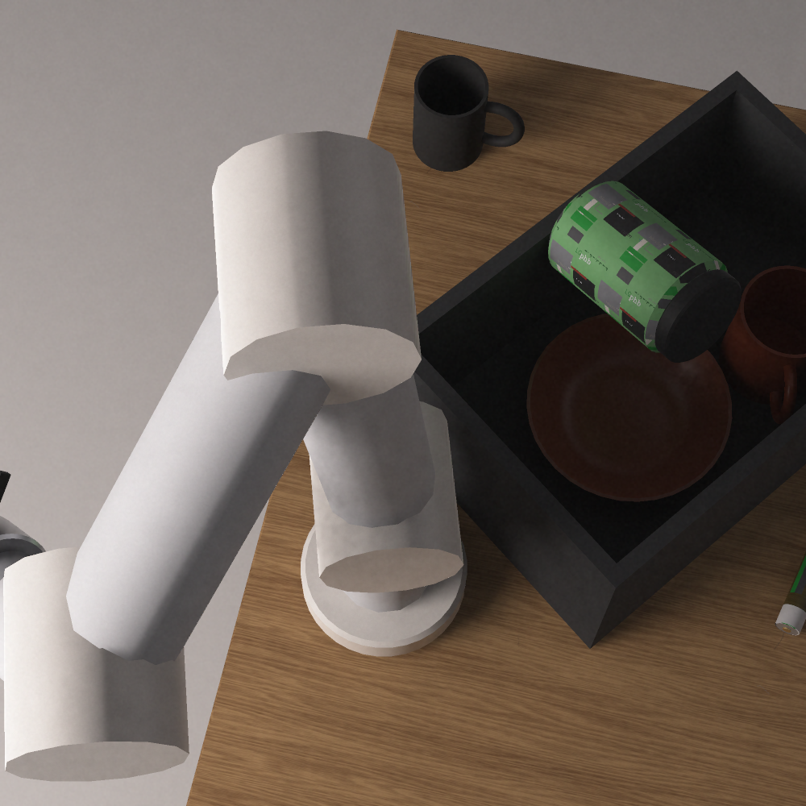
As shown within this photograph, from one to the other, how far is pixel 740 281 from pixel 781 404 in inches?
5.25

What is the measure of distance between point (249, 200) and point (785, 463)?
647 millimetres

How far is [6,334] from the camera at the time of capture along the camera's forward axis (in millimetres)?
2374

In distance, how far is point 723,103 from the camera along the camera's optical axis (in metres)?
1.449

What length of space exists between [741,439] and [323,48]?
125.2cm

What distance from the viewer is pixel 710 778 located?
139.6 cm

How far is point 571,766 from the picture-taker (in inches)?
55.06

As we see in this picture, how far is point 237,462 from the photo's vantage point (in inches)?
36.79

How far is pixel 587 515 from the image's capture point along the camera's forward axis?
1.478 metres

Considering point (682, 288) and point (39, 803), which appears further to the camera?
point (39, 803)

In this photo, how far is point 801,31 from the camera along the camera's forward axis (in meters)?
2.579

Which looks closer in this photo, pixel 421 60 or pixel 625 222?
pixel 625 222

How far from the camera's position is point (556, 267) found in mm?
1403

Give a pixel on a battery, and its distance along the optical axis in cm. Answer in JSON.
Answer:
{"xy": [795, 604], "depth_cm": 143.2}

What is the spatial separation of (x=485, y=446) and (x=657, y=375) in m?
0.260

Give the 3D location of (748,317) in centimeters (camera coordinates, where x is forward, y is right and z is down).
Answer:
(153.8, 30.1, -7.5)

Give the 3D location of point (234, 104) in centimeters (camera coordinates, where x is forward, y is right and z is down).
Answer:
(251.9, -24.1, -42.7)

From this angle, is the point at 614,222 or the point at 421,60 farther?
the point at 421,60

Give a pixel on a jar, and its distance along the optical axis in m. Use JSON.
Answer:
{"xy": [644, 272], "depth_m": 1.331}
